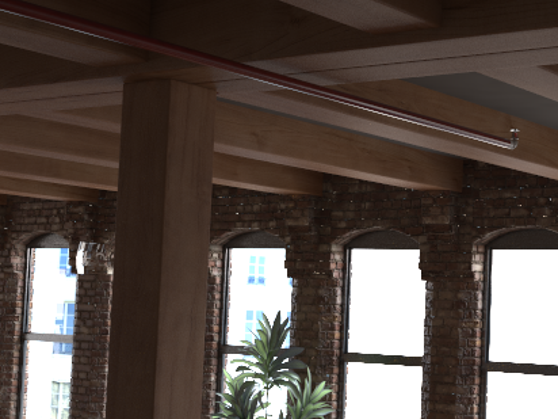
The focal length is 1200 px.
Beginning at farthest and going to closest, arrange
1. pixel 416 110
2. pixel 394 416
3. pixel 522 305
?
pixel 394 416 > pixel 522 305 > pixel 416 110

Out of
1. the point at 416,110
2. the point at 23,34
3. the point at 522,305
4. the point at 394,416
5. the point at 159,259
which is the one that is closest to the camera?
the point at 23,34

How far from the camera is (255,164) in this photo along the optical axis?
1008 centimetres

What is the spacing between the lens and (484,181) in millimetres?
9660

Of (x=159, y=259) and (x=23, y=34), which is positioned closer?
(x=23, y=34)

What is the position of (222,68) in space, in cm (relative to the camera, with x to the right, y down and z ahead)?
(-21, -53, 463)

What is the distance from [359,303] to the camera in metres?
10.7

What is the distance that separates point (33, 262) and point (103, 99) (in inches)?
314

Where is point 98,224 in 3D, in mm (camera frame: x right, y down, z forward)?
(-1831, 157, 12617)

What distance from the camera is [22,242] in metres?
13.6

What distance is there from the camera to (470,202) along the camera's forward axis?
9727mm

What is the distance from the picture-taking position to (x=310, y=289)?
35.4ft

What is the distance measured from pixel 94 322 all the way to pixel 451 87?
267 inches

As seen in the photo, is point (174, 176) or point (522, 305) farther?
point (522, 305)

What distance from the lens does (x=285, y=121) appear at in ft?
26.6

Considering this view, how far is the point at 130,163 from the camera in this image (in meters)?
5.36

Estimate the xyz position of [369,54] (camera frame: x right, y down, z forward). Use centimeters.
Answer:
(34, -58, 453)

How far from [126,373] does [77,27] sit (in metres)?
1.74

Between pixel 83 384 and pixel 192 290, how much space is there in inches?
299

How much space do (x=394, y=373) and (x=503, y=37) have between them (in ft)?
21.4

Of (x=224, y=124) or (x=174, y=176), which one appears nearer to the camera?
(x=174, y=176)

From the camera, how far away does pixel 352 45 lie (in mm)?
4463

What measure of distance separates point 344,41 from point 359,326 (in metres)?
6.39
